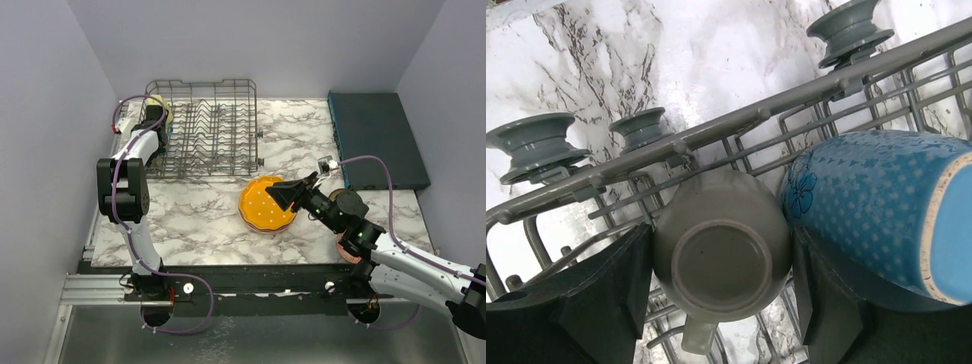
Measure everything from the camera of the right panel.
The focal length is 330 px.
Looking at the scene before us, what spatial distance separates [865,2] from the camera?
0.383 feet

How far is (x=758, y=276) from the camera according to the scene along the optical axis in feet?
0.410

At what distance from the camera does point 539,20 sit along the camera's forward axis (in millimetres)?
187

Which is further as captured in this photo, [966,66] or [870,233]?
[966,66]

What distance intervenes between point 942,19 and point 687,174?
186mm

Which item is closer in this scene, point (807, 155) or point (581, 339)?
point (581, 339)

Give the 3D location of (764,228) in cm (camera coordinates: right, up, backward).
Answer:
(1.4, -1.8, -12.9)

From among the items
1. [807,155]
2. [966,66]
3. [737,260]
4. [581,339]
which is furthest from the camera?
[966,66]

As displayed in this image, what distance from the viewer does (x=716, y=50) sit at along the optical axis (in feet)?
0.643

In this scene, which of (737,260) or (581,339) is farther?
(737,260)

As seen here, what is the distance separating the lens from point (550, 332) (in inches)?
2.59

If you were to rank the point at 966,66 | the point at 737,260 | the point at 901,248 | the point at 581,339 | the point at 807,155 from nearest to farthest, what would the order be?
the point at 581,339
the point at 901,248
the point at 737,260
the point at 807,155
the point at 966,66

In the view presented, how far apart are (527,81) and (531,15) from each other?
3.6 cm

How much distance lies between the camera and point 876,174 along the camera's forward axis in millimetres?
116

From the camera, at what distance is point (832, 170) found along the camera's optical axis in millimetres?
143

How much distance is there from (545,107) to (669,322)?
146 millimetres

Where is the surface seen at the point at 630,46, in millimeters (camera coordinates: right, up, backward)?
(-56, 77, -192)

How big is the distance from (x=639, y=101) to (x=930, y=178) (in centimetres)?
15.5

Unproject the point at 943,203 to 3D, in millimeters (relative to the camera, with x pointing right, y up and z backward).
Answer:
(61, -6, -93)

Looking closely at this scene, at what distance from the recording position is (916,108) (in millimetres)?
205

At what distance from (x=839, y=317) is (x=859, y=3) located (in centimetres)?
10.4

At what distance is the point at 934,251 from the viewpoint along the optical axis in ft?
0.306

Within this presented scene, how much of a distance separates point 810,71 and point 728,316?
5.82 inches
